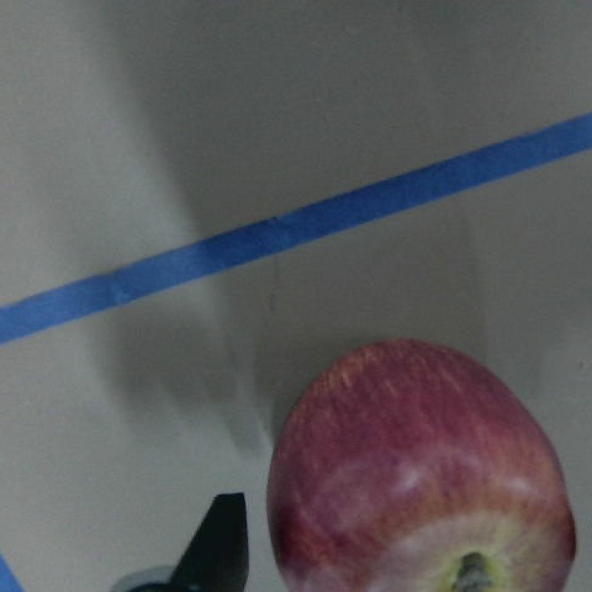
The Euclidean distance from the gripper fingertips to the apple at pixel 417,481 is 42 millimetres.
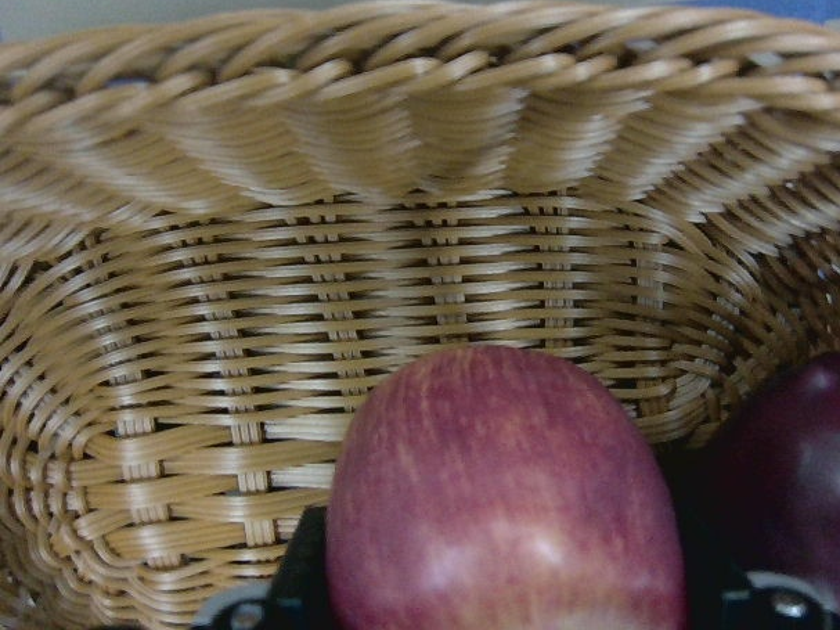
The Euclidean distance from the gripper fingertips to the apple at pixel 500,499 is 45 millimetres.
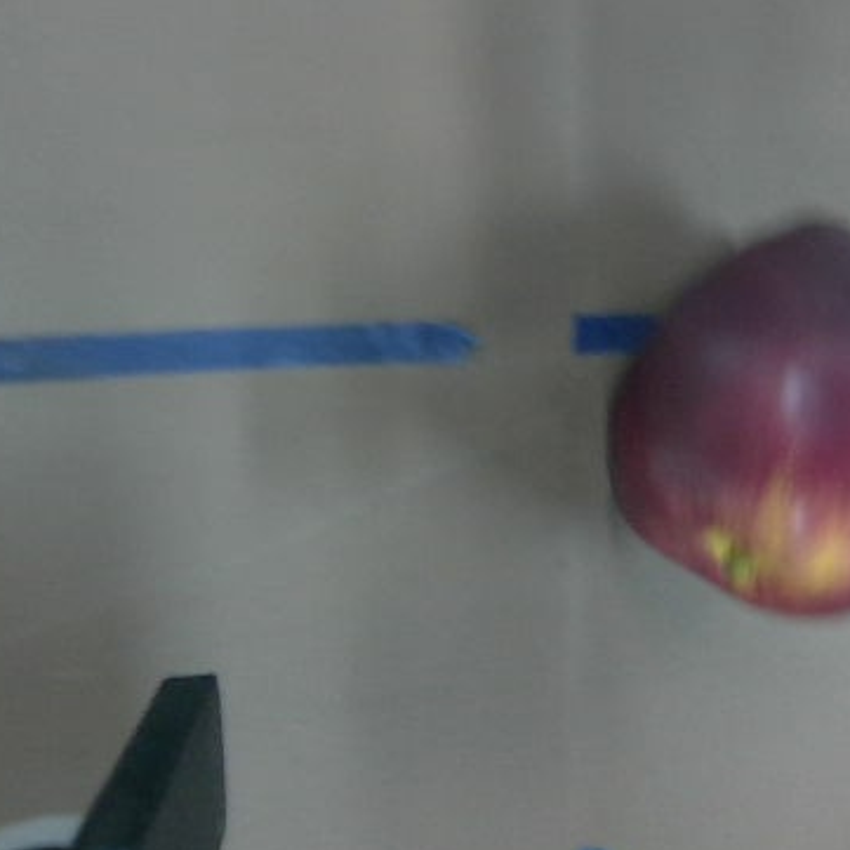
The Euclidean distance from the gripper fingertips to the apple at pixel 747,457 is 99 millimetres.
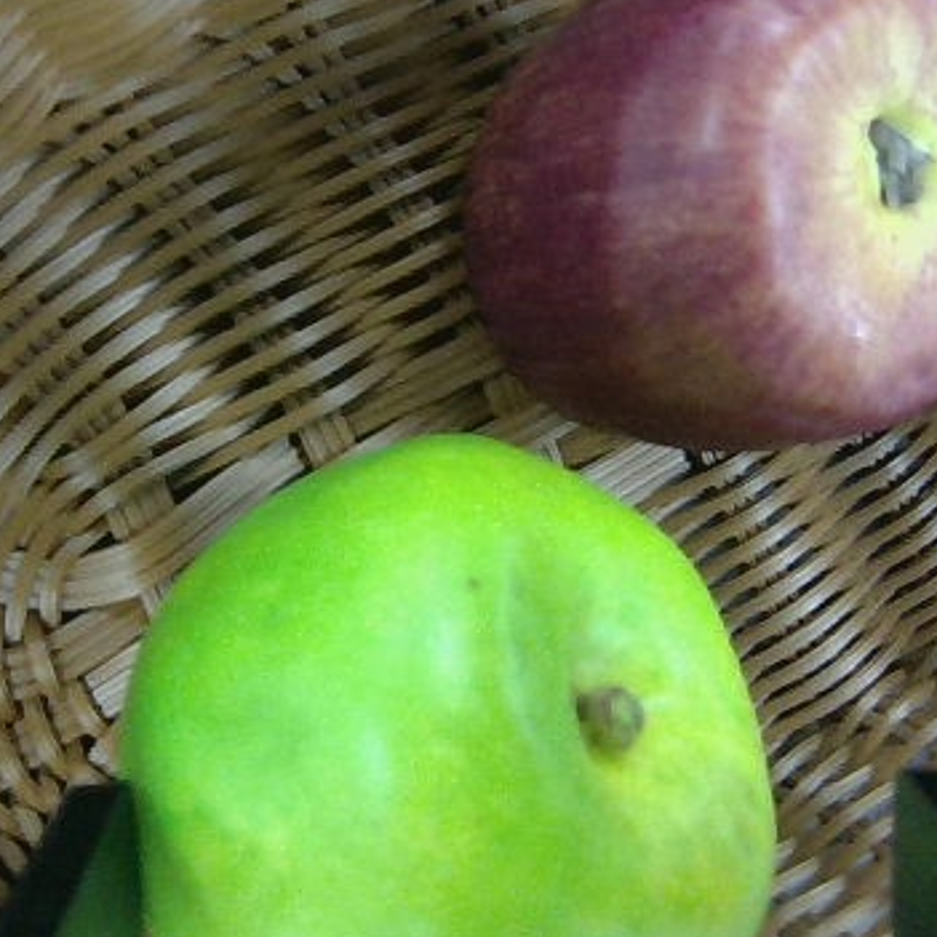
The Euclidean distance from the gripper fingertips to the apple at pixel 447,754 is 36 millimetres.
